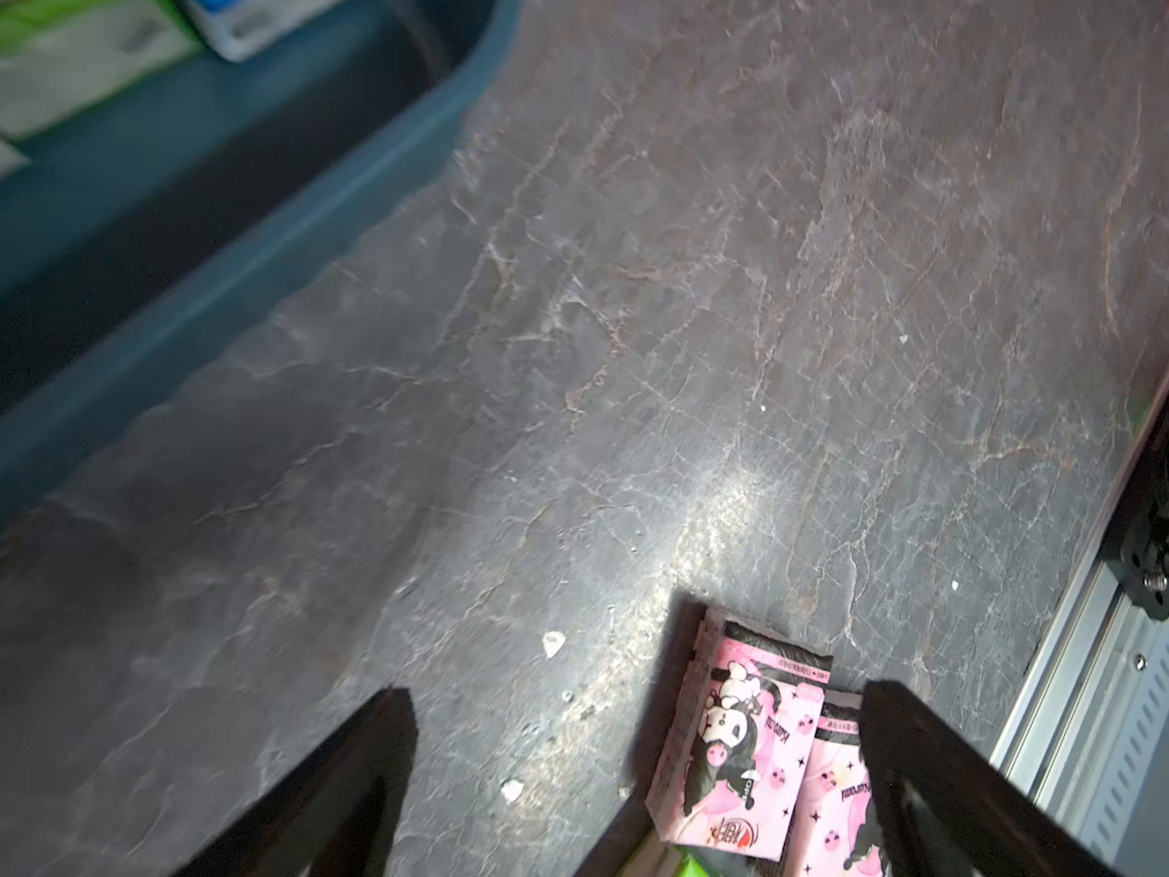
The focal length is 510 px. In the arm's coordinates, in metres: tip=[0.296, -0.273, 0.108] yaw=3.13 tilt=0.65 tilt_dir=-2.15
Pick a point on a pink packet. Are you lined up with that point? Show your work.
Pink packet: at (751, 694)
Where the gripper would land, going straight down: (538, 588)
Error right in the picture ≈ 0.072 m
Error up in the picture ≈ -0.035 m
Picture right, in the arm's axes = (cos(yaw), sin(yaw)) = (cos(3.13), sin(3.13)) = (-1.000, 0.012)
Picture up, in the arm's axes = (-sin(yaw), cos(yaw)) = (-0.012, -1.000)
Move = error right × picture right + error up × picture up = 0.072 × (-1.000, 0.012) + (-0.035) × (-0.012, -1.000) = (-0.072, 0.036) m
Goal = tip + move = (0.296, -0.273) + (-0.072, 0.036) = (0.224, -0.237) m
Distance to move = √((-0.072)² + 0.036²) = 0.080 m
Lined up (within 0.02 m)? 0.080 ≥ 0.02, so no
